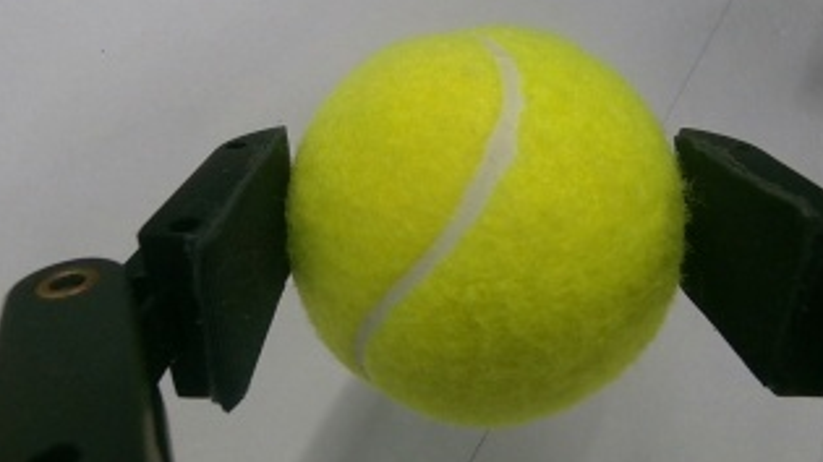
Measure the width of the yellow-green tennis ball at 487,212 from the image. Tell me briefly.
58 millimeters wide.
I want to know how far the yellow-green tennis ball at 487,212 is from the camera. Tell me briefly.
The yellow-green tennis ball at 487,212 sits about 68 millimeters away.
